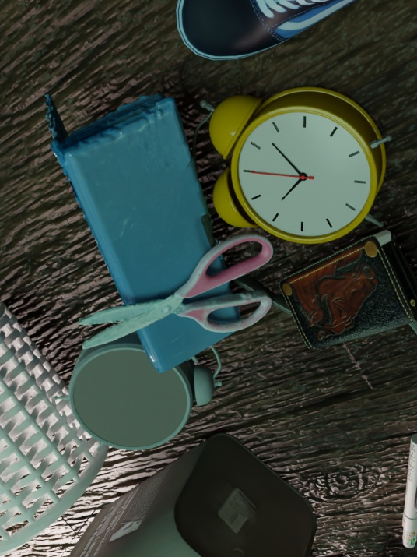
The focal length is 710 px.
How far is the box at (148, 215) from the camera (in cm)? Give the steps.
Edges: (110, 113), (185, 359)
Physical size ≈ 21.2 cm
Size in pixels = √((185 - 110)² + (359 - 113)²) = 257 px
Depth = focal length × physical size / size in pixels = 710 × 21.2 / 257 = 58.6 cm
